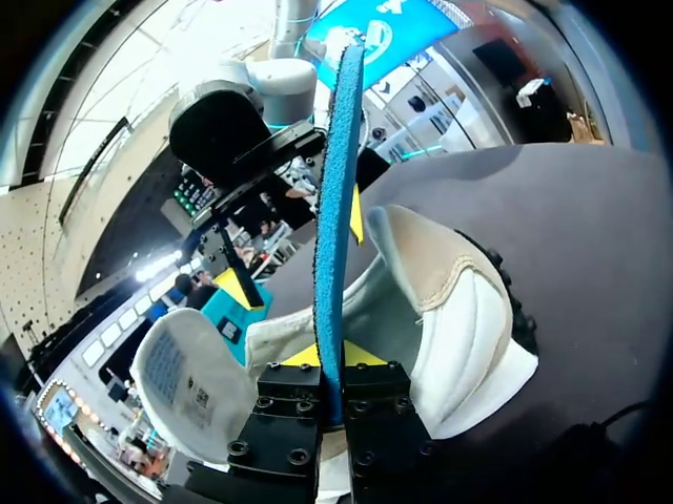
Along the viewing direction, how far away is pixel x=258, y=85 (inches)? Approx. 8.8 inches.
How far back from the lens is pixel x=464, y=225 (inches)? Approx. 9.3 inches.
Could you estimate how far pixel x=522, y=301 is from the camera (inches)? Approx. 4.6 inches.
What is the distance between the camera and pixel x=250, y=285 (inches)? Approx. 6.1 inches.
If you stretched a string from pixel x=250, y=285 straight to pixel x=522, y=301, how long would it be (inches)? Approx. 7.9 inches.
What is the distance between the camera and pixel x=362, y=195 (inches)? Approx. 31.7 inches.
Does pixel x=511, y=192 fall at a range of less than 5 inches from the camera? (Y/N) N.
